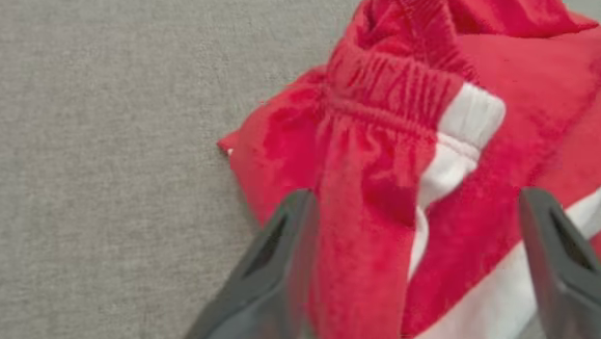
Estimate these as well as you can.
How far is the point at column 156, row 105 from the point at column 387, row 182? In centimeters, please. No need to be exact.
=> 13 centimeters
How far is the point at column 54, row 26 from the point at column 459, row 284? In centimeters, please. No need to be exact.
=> 21 centimeters
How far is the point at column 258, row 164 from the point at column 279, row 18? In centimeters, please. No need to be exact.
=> 13 centimeters
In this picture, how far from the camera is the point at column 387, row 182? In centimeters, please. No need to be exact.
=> 11 centimeters
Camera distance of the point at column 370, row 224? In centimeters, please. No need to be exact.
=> 12 centimeters
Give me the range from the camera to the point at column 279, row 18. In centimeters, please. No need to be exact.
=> 27 centimeters
